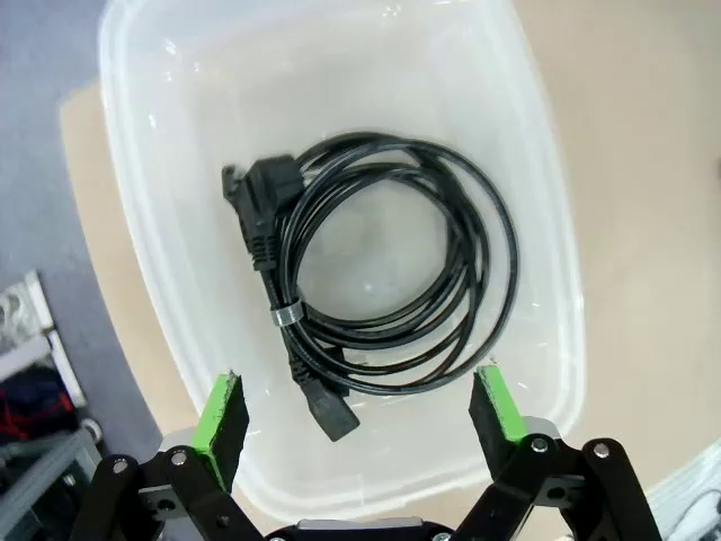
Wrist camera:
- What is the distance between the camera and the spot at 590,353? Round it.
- About 33 cm.
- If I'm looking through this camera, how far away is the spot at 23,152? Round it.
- About 107 cm.
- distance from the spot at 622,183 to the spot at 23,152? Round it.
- About 169 cm.
